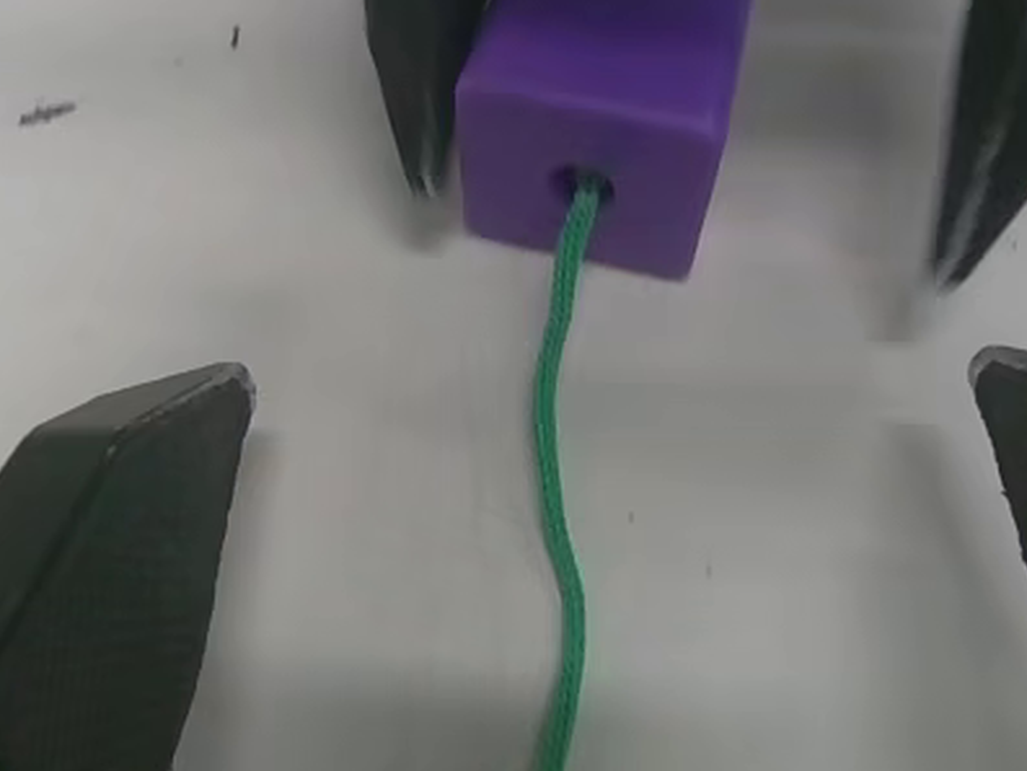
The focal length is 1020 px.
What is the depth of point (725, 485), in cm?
11.0
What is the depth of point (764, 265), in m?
0.125
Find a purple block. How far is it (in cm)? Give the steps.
Pixel: (606, 60)
Edge pixels: (467, 67), (728, 119)
Apparent size = sqrt((728 - 467)**2 + (119 - 67)**2) = 266 px
True size ~ 2.8 cm
Distance from the camera = focal length * true size / apparent size = 1020 * 2.8 / 266 = 10.7 cm
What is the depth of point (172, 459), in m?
0.081
